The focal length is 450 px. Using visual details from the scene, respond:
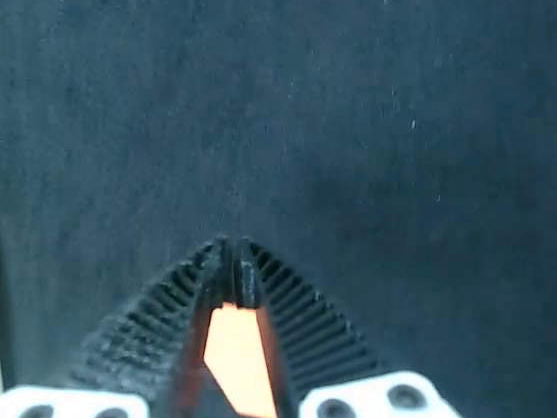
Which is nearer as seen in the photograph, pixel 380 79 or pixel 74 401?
pixel 74 401

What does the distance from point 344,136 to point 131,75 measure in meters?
0.084

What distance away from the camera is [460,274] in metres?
0.170

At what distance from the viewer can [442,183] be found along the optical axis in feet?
0.563

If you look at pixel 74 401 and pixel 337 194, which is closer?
pixel 74 401

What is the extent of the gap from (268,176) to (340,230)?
0.034 meters

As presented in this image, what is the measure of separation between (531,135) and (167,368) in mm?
156

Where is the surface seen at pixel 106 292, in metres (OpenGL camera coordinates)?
(-0.064, -0.031, -0.168)

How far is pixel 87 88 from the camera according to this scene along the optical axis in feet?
0.558

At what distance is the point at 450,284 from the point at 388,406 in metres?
0.104

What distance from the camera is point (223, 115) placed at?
0.171m

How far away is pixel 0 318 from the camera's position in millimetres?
167

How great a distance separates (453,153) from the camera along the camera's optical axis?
0.564 feet

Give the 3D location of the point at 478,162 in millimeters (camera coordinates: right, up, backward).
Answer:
(75, 17, -172)

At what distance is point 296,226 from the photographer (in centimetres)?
17.0

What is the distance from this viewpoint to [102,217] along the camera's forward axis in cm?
16.9

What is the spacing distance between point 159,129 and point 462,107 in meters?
0.115

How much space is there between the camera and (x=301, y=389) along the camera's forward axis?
3.24 inches

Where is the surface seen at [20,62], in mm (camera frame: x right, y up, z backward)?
(-99, 56, -170)

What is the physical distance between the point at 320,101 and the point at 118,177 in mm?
82

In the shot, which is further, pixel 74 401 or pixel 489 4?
pixel 489 4
